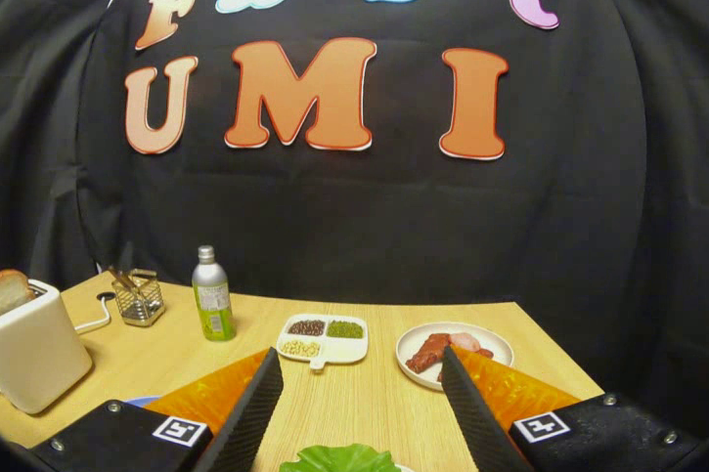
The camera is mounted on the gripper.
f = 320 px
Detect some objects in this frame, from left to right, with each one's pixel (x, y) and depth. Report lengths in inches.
- metal wire basket: [143, 308], 19.1 in
- green silver bottle: [209, 280], 18.2 in
- white divided plate: [332, 350], 18.9 in
- white divided plate: [411, 341], 19.9 in
- red meat: [429, 354], 17.8 in

